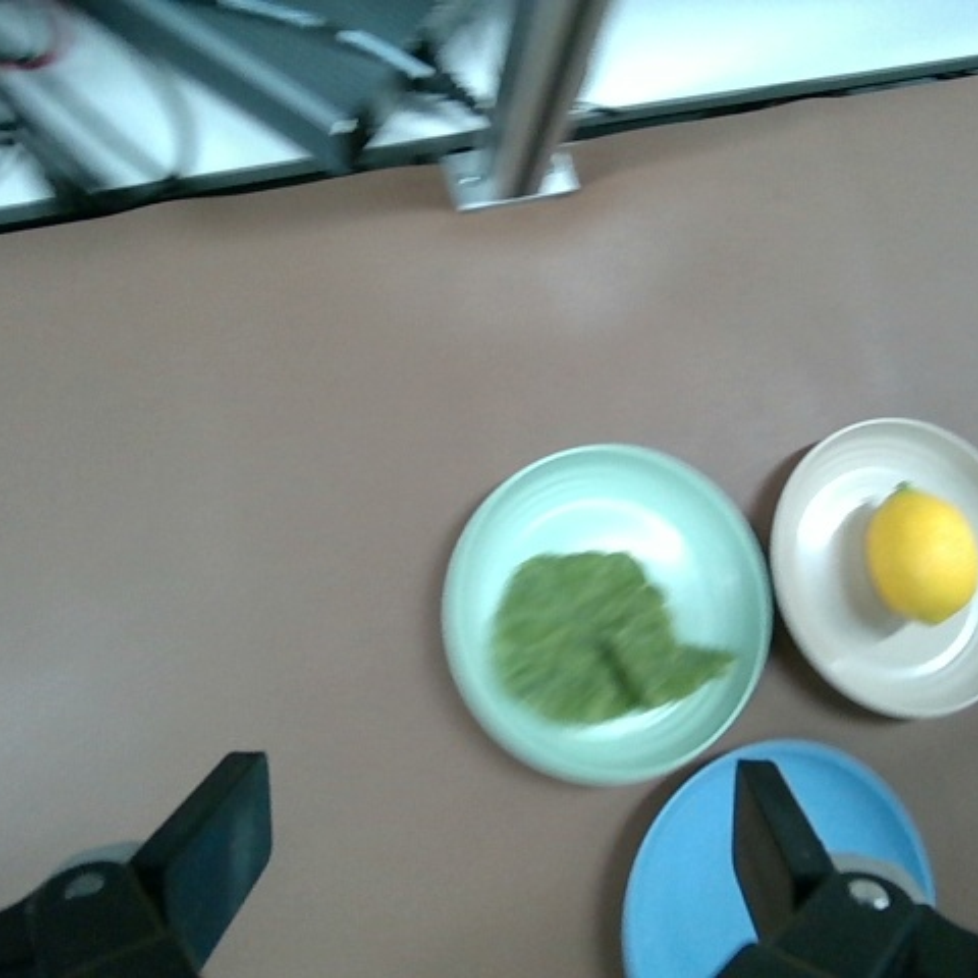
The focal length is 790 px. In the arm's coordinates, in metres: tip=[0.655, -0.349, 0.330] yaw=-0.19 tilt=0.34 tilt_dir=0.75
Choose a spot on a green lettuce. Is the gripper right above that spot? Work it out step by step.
Green lettuce: at (589, 650)
Going straight down, the gripper lands at: (431, 699)
Gap right in the picture ≈ 0.094 m
Gap up in the picture ≈ 0.027 m
Picture right, in the arm's axes = (cos(yaw), sin(yaw)) = (cos(-0.19), sin(-0.19)) = (0.982, -0.189)
Picture up, in the arm's axes = (-sin(yaw), cos(yaw)) = (0.189, 0.982)
Move = gap right × picture right + gap up × picture up = 0.094 × (0.982, -0.189) + 0.027 × (0.189, 0.982) = (0.097, 0.009) m
Target = tip + move = (0.655, -0.349) + (0.097, 0.009) = (0.752, -0.340) m
Distance to move = √(0.097² + 0.009²) = 0.097 m
Lined up (within 0.02 m)? 0.097 ≥ 0.02, so no
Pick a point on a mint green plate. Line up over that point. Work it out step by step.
Mint green plate: at (598, 498)
Going straight down, the gripper lands at: (431, 699)
Gap right in the picture ≈ 0.105 m
Gap up in the picture ≈ 0.123 m
Picture right, in the arm's axes = (cos(yaw), sin(yaw)) = (cos(-0.19), sin(-0.19)) = (0.982, -0.189)
Picture up, in the arm's axes = (-sin(yaw), cos(yaw)) = (0.189, 0.982)
Move = gap right × picture right + gap up × picture up = 0.105 × (0.982, -0.189) + 0.123 × (0.189, 0.982) = (0.126, 0.101) m
Target = tip + move = (0.655, -0.349) + (0.126, 0.101) = (0.781, -0.248) m
Distance to move = √(0.126² + 0.101²) = 0.161 m
Already lined up (within 0.02 m)? 0.161 ≥ 0.02, so no
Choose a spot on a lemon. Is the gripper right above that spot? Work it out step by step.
Lemon: at (924, 555)
Going straight down, the gripper lands at: (431, 699)
Gap right in the picture ≈ 0.308 m
Gap up in the picture ≈ 0.083 m
Picture right, in the arm's axes = (cos(yaw), sin(yaw)) = (cos(-0.19), sin(-0.19)) = (0.982, -0.189)
Picture up, in the arm's axes = (-sin(yaw), cos(yaw)) = (0.189, 0.982)
Move = gap right × picture right + gap up × picture up = 0.308 × (0.982, -0.189) + 0.083 × (0.189, 0.982) = (0.318, 0.023) m
Target = tip + move = (0.655, -0.349) + (0.318, 0.023) = (0.973, -0.326) m
Distance to move = √(0.318² + 0.023²) = 0.319 m
Lined up (within 0.02 m)? 0.319 ≥ 0.02, so no
